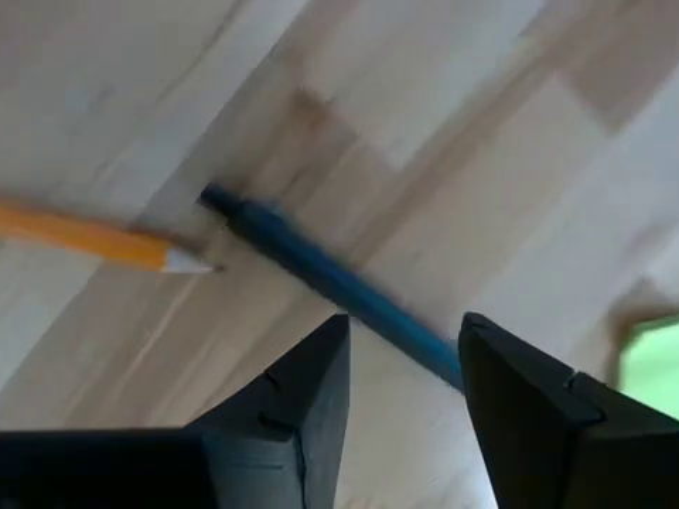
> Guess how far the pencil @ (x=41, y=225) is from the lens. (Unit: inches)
4.4 inches
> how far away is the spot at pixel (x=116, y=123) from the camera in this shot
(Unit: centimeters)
10.8 centimeters
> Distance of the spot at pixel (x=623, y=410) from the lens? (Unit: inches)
2.4 inches
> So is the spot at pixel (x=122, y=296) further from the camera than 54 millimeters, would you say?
yes
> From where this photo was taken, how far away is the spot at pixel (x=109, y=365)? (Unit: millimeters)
125 millimeters
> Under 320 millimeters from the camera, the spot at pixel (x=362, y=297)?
yes
